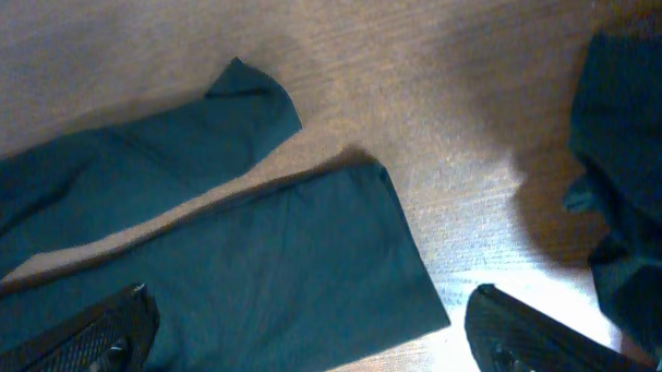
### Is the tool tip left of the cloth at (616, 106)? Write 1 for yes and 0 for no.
1

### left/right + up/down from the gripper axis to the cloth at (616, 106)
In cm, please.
You'd move 15.8 centimetres right and 2.8 centimetres up.

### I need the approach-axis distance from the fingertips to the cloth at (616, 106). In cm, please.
About 10.9 centimetres, forward only.

